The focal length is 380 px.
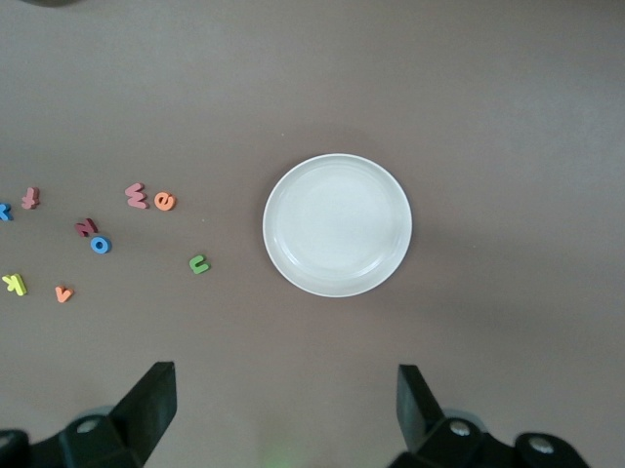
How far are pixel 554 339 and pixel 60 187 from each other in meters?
0.76

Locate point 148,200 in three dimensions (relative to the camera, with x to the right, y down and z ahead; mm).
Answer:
(-234, -50, 530)

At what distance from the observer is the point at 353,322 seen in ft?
1.87

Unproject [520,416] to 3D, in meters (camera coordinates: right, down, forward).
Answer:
(0.332, 0.294, 0.606)

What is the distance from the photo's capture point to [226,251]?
54.8cm

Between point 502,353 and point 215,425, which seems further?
point 215,425

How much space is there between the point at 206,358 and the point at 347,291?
255mm

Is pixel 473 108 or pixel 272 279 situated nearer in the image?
pixel 473 108

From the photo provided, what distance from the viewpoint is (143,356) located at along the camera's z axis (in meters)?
0.60

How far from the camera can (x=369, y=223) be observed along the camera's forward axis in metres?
0.52

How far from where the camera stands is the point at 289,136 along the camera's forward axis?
50.0 cm

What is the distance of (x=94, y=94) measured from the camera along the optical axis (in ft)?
1.62

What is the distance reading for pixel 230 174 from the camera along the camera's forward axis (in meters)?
0.52

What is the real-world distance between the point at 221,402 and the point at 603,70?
0.72m

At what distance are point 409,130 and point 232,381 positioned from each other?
1.542 ft

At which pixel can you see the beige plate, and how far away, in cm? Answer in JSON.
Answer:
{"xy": [337, 225], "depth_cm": 52.4}

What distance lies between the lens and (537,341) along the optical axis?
1.864 ft
